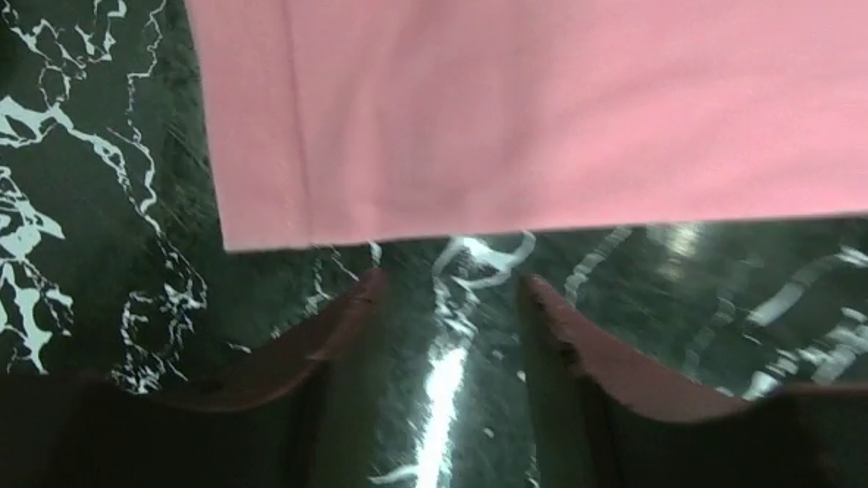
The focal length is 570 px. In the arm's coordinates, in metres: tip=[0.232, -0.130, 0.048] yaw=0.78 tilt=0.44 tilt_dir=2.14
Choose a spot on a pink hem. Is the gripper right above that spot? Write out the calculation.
Pink hem: pixel (576, 33)
Spot straight below the gripper: (444, 234)
Offset right in the image ≈ 0.034 m
Offset up in the image ≈ 0.061 m
Image right, in the arm's axes = (cos(yaw), sin(yaw)) = (cos(0.78), sin(0.78)) = (0.711, 0.703)
Image up, in the arm's axes = (-sin(yaw), cos(yaw)) = (-0.703, 0.711)
Move = offset right · image right + offset up · image up = 0.034 · (0.711, 0.703) + 0.061 · (-0.703, 0.711) = (-0.019, 0.067) m
Target = tip + move = (0.232, -0.130) + (-0.019, 0.067) = (0.213, -0.063) m
Distance to move = √((-0.019)² + 0.067²) = 0.070 m
Lined up (within 0.02 m)? 0.070 ≥ 0.02, so no
